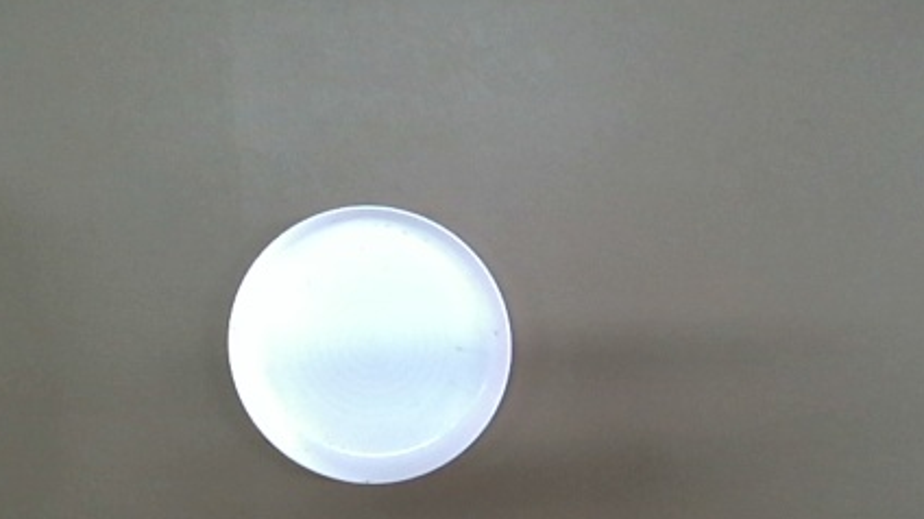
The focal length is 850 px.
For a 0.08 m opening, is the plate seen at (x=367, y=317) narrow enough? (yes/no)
no

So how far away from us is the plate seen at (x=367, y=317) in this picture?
approximately 0.564 m

